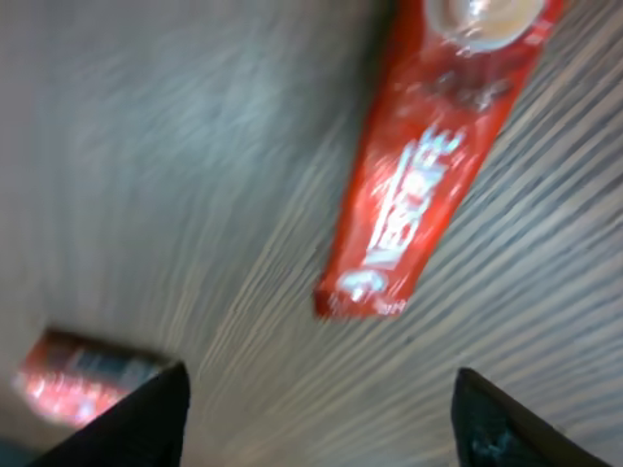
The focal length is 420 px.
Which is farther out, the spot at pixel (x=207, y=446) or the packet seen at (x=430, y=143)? the spot at pixel (x=207, y=446)
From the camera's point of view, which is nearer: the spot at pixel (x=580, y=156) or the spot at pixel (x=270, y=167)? the spot at pixel (x=580, y=156)
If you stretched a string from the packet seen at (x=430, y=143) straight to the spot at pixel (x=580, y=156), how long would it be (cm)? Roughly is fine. 4 cm
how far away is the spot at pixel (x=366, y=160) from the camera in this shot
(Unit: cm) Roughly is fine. 9 cm
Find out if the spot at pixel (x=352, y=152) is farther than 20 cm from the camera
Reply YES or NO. NO
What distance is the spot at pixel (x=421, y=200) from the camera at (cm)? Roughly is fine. 10 cm
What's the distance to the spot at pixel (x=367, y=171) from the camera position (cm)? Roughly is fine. 10 cm
